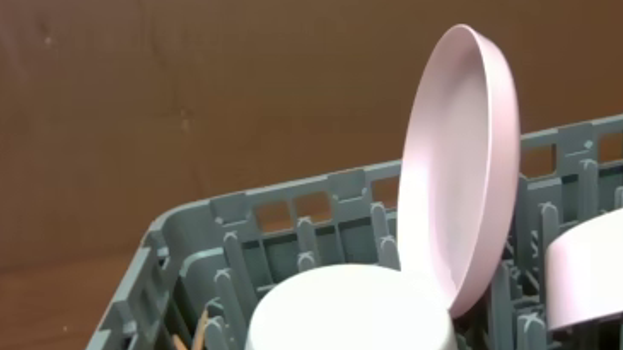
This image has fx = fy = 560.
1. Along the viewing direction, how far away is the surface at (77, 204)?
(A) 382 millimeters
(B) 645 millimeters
B
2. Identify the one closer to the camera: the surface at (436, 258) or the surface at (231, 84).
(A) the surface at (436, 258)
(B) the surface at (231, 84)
A
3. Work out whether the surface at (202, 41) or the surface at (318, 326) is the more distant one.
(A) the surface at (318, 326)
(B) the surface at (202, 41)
B
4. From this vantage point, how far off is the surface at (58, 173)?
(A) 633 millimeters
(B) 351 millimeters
A
